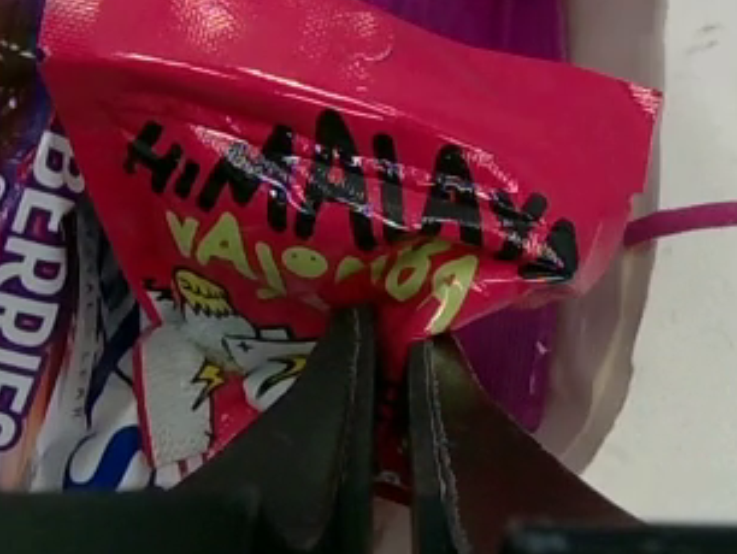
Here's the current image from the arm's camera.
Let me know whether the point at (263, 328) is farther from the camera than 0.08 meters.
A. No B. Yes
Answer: B
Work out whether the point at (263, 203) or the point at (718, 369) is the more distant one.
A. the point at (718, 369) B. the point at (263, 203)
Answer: A
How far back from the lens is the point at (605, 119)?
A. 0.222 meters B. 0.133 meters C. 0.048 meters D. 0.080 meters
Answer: B
